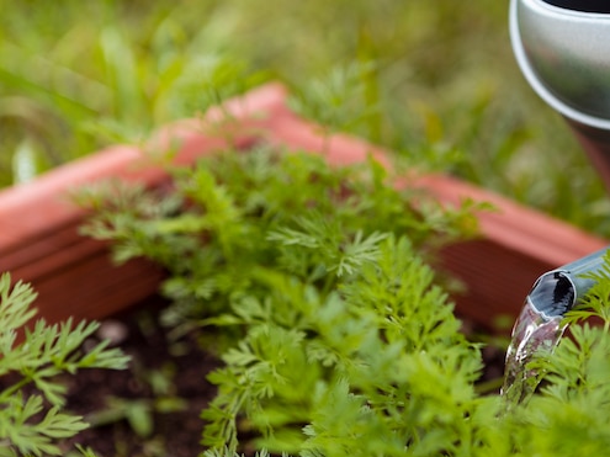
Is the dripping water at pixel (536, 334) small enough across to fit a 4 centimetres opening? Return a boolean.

true

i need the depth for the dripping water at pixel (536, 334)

0.624 metres

